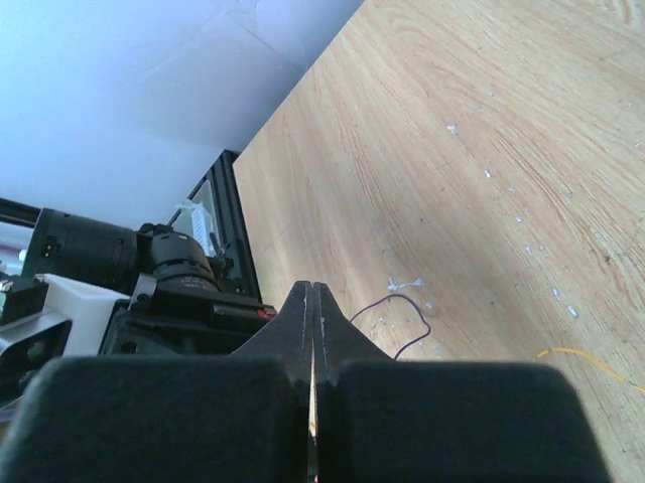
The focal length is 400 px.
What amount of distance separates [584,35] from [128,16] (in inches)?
21.23

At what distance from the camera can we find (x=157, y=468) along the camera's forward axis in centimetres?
2.8

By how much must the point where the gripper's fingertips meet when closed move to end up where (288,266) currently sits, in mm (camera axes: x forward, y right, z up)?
(357, -40, -10)

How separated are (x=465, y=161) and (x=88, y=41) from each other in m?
0.53

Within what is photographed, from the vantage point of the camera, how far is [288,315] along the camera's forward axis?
10.6cm

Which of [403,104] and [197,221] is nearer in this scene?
[403,104]

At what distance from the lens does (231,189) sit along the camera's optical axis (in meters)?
0.67

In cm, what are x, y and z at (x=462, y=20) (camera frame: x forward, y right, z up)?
(40.8, 14.3, 23.3)

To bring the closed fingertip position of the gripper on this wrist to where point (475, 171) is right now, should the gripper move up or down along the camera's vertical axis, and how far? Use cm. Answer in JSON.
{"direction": "up", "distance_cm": 8.2}

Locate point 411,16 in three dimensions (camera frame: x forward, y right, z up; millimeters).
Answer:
(466, 103, 271)

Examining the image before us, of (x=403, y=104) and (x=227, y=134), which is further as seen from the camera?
(x=227, y=134)

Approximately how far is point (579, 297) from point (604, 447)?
0.301 feet

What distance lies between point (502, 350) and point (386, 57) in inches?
14.30

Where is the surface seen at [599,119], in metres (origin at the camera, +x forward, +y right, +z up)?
(0.288, 0.202, 0.092)

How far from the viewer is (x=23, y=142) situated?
2.016 feet

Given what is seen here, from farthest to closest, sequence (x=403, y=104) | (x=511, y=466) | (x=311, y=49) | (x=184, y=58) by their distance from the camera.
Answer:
(x=311, y=49) > (x=184, y=58) > (x=403, y=104) > (x=511, y=466)

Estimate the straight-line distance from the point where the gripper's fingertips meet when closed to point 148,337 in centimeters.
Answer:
10.3

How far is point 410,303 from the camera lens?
361 millimetres

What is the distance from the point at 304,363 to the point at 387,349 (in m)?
0.31

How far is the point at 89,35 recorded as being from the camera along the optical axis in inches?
21.01

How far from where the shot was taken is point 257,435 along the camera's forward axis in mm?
33

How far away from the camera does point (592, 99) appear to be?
0.969 feet

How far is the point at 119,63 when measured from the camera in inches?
22.46

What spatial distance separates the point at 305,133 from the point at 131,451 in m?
0.56

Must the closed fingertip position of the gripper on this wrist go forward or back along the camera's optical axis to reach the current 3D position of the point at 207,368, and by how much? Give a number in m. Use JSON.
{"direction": "back", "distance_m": 0.115}

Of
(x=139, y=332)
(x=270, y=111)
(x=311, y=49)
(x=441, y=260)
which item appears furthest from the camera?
(x=270, y=111)

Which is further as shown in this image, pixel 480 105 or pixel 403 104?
pixel 403 104
